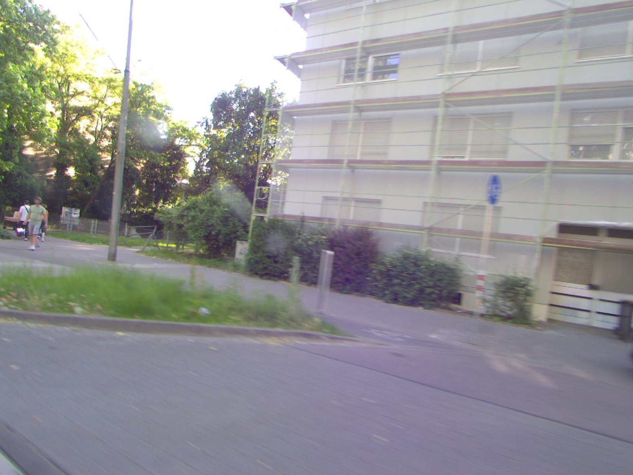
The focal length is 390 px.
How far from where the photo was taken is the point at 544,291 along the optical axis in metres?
11.0

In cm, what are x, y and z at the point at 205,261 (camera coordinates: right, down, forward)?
(-467, 97, 1643)

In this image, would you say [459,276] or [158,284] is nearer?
[158,284]

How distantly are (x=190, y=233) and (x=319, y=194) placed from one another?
228 inches

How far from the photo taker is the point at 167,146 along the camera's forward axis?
37.0 meters

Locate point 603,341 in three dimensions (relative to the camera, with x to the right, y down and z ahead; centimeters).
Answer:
(703, 245, 942)

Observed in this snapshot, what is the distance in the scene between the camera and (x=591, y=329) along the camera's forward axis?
429 inches

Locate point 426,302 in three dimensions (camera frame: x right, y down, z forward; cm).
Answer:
(319, 180, 1119)

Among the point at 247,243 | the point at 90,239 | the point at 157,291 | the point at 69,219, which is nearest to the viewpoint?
the point at 157,291

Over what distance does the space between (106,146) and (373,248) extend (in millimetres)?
31541

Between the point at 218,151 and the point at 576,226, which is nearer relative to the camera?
the point at 576,226

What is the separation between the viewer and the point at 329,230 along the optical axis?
13.6 meters

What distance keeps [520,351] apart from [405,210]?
6.38 m

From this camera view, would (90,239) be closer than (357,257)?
No

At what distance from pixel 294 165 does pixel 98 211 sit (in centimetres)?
2771

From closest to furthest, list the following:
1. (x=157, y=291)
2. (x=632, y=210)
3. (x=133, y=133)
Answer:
(x=157, y=291) < (x=632, y=210) < (x=133, y=133)

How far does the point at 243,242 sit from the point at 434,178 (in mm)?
8081

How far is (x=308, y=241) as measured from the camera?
13.6 m

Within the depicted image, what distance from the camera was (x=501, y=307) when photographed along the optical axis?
1083cm

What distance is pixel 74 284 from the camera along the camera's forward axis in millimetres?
6553

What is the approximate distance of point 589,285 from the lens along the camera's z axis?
1121 centimetres

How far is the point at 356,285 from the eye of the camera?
41.0ft

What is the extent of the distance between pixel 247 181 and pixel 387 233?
887 inches
